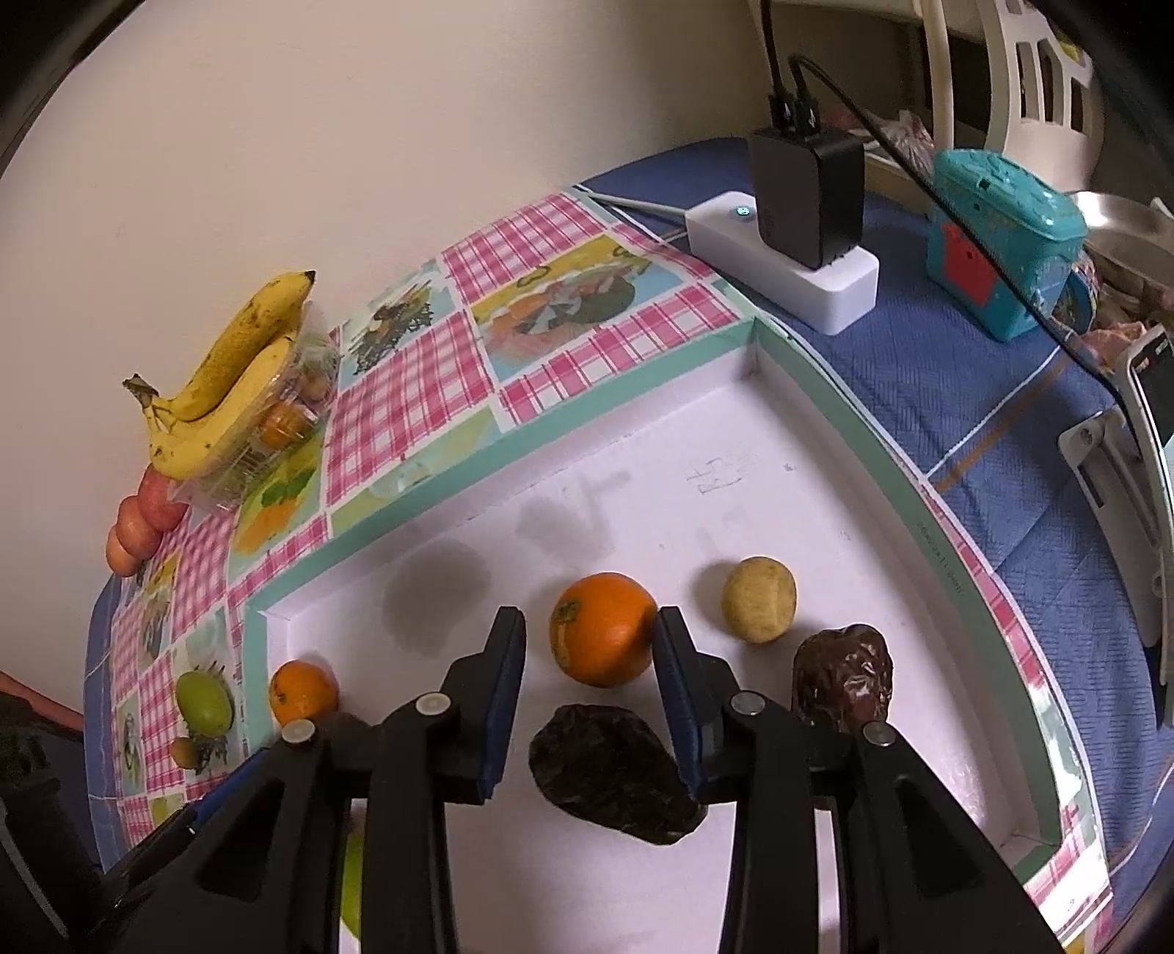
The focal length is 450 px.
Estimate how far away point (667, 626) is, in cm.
10.3
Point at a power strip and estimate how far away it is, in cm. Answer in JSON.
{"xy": [830, 293], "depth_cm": 16.9}
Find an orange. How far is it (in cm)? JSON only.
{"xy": [604, 628], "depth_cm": 11.2}
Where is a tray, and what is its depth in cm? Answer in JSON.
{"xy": [661, 478], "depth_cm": 17.5}
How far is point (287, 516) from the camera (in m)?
0.250
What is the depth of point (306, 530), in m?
0.235
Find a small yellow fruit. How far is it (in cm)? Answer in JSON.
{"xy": [760, 599], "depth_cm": 12.3}
